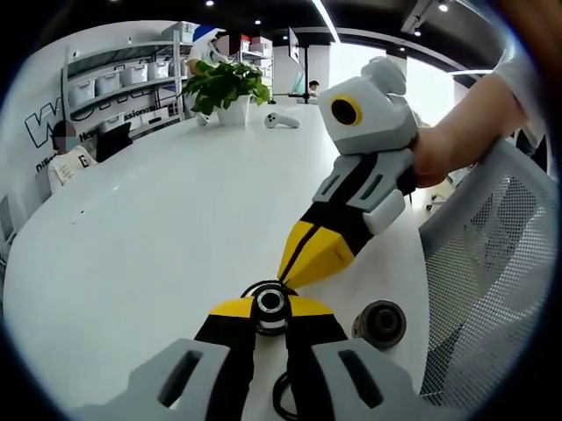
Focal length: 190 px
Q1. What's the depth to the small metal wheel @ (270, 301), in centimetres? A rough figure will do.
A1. 12 cm

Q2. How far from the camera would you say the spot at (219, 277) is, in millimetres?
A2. 158 mm

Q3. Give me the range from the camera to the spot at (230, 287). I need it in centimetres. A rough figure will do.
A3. 15 cm

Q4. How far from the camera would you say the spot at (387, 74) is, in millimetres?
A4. 92 mm

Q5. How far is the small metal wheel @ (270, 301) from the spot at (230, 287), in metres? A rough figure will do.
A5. 0.05 m

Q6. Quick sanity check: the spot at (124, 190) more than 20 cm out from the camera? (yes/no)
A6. Yes

